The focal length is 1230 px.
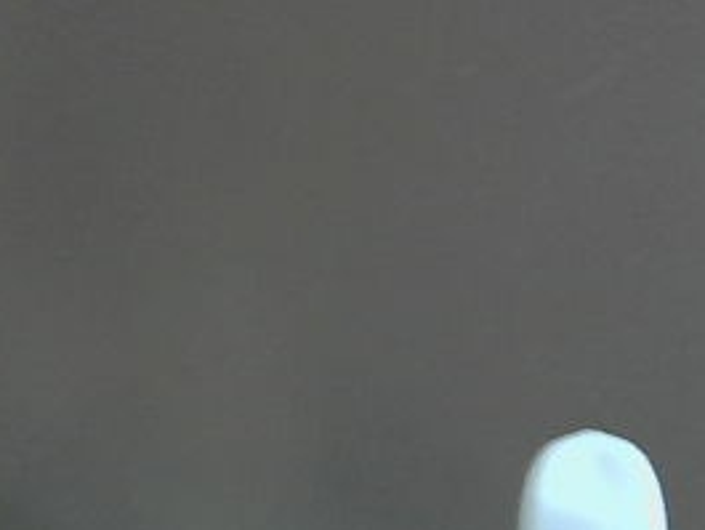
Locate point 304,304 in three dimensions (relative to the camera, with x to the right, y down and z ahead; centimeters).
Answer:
(-1.1, 0.9, 27.9)

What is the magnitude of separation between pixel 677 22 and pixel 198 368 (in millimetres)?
132

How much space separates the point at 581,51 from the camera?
26.0 centimetres

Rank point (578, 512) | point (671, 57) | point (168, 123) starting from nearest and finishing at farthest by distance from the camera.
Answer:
point (578, 512) < point (671, 57) < point (168, 123)

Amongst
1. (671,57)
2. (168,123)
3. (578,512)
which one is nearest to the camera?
(578,512)

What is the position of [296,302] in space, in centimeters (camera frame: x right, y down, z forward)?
(-1.2, 0.8, 28.0)

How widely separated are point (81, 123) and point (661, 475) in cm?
15.3

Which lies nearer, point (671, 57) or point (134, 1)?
point (671, 57)

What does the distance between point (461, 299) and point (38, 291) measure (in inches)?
3.91

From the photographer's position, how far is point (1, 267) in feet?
0.975

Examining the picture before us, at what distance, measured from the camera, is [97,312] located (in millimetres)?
292

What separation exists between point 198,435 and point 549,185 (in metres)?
0.098

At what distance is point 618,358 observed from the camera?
263 mm

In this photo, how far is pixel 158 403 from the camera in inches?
11.39

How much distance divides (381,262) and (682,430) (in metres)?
0.075

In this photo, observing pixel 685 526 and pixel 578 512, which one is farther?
pixel 685 526

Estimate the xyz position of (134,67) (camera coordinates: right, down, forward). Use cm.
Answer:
(-4.9, -4.5, 28.6)

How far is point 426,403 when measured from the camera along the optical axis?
0.274 metres

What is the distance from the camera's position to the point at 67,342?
29.4cm

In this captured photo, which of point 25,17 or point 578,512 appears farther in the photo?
point 25,17

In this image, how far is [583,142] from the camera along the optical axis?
0.261 m

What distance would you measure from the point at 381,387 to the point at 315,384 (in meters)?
0.015

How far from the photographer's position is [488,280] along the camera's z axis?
269 millimetres
